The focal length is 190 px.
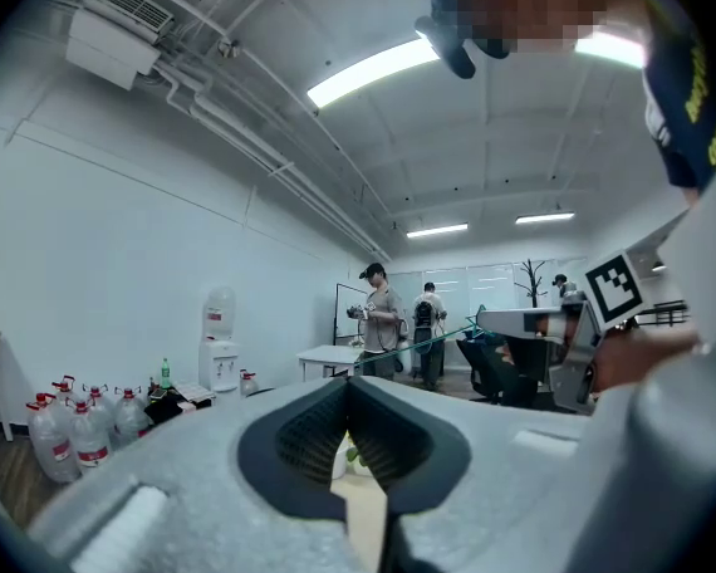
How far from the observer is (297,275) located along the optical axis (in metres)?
2.678

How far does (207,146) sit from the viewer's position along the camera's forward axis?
1.425 m

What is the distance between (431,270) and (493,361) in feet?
11.427

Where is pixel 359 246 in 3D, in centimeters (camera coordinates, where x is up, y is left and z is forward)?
(99.2, -5.1, 468.3)

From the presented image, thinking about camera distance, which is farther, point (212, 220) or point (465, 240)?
point (465, 240)

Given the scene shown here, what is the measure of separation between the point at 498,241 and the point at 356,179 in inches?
144.99

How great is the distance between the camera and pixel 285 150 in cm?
225.8

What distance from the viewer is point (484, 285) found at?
4052 millimetres

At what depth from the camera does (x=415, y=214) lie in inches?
169.77

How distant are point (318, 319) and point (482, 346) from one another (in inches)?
93.03

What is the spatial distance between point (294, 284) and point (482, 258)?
428.7 centimetres

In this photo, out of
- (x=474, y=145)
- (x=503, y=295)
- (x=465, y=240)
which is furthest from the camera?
(x=465, y=240)

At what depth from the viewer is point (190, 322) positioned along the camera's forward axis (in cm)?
134.6

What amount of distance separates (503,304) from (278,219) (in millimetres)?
4840

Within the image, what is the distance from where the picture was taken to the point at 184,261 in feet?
4.346

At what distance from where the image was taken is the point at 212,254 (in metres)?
1.582

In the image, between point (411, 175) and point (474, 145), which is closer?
point (474, 145)

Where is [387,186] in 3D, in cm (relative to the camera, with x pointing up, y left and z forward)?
(201.2, -60.6, 355.5)

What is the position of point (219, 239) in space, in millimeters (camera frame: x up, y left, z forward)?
(489, 1419, 1645)

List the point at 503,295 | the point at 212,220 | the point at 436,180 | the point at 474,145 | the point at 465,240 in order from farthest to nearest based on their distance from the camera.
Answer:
the point at 465,240
the point at 503,295
the point at 436,180
the point at 474,145
the point at 212,220

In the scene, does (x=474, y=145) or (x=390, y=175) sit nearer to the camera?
(x=474, y=145)

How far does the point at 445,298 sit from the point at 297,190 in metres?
3.918

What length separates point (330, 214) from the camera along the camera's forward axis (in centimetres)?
278.3
